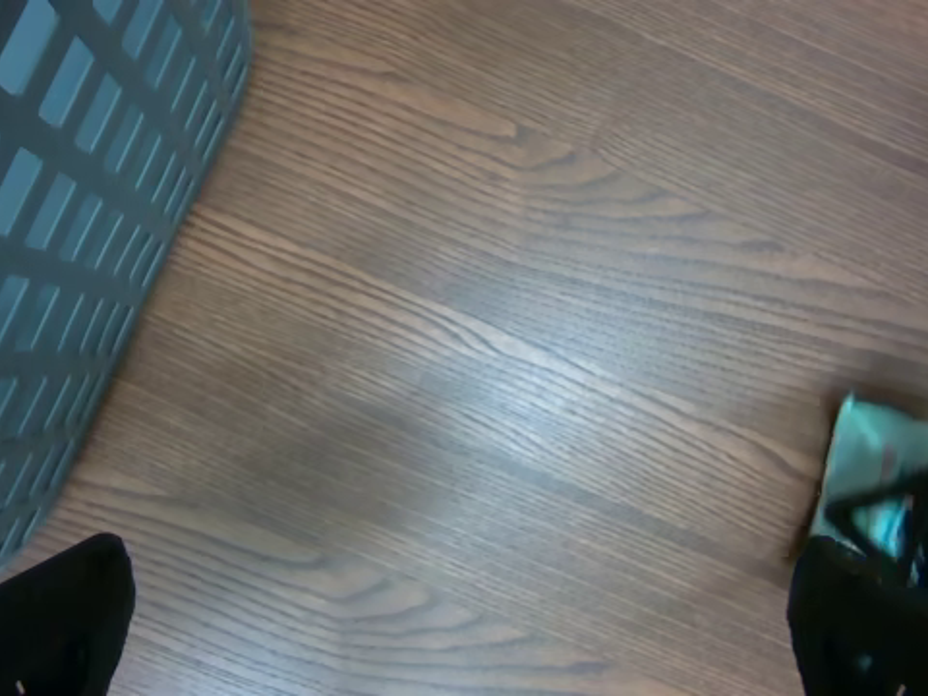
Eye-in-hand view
remaining gripper advance to the pack @ <876, 455>? No need to be exact. 250 millimeters or so.
How far is the pack @ <876, 455> displaced sideways from the gripper fingers? No need to be exact. Just about 265 millimeters right.
